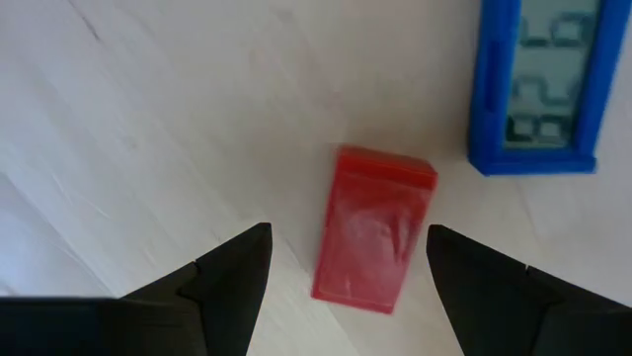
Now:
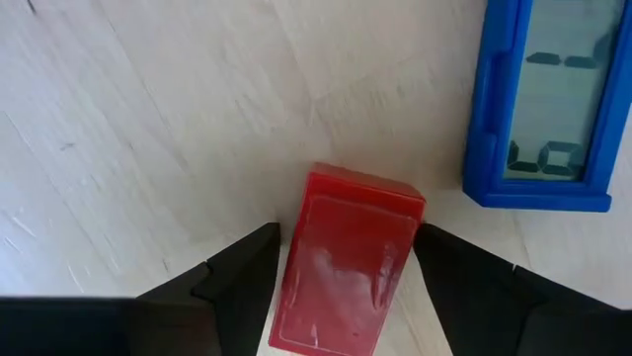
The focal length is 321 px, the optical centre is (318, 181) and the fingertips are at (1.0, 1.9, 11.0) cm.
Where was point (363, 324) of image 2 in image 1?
[388, 278]
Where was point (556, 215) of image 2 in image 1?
[551, 177]
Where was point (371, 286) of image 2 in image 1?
[394, 247]
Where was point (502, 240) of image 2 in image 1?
[506, 202]
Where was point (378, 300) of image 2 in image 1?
[400, 257]
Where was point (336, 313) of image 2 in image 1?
[365, 270]
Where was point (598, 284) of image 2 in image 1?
[592, 239]
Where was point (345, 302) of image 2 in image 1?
[372, 261]
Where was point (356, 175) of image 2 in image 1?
[377, 154]
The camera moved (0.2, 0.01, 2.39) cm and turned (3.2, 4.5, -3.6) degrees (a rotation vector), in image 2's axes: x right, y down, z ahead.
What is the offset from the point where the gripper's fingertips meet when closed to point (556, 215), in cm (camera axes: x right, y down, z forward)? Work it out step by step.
Match in image 1: (551, 177)
Lens distortion: small
Without the rotation = (551, 177) rotated by (-3.2, -4.5, 3.6) degrees = (514, 208)
Parallax in x = 514 - 556 = -42 px
Pixels from centre = 514 - 318 = 196 px
Depth = (focal length × move right - pixels from centre × move ahead) / parallax = (321 × 0.2 - 196 × 2.39) / (-42) = (64.2 - 468.44) / (-42) = -404.24 / (-42) = 9.6 cm
Right of the camera = (x - centre x) × depth / focal length = (556 - 318) × 9.6 / 321 = 7.1 cm
Down from the camera = (y - centre y) × depth / focal length = (215 - 181) × 9.6 / 321 = 1.0 cm
Offset = (right, down, depth) - fingertips = (7.1, 1.0, 9.6) - (1.0, 1.9, 11.0) = (6.1, -0.9, -1.4) cm
Is that point where the fingertips would close? no
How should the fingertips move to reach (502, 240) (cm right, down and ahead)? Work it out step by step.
Match in image 1: (506, 202)
Lens distortion: small
Without the rotation = (506, 202) rotated by (-3.2, -4.5, 3.6) degrees = (472, 229)
Parallax in x = 472 - 502 = -30 px
Pixels from centre = 472 - 318 = 154 px
Depth = (focal length × move right - pixels from centre × move ahead) / parallax = (321 × 0.2 - 154 × 2.39) / (-30) = (64.2 - 368.06) / (-30) = -303.86 / (-30) = 10.1 cm
Right of the camera = (x - centre x) × depth / focal length = (502 - 318) × 10.1 / 321 = 5.8 cm
Down from the camera = (y - centre y) × depth / focal length = (240 - 181) × 10.1 / 321 = 1.9 cm
Offset = (right, down, depth) - fingertips = (5.8, 1.9, 10.1) - (1.0, 1.9, 11.0) = (4.8, 0.0, -0.9) cm
Is that point where the fingertips would close? maybe
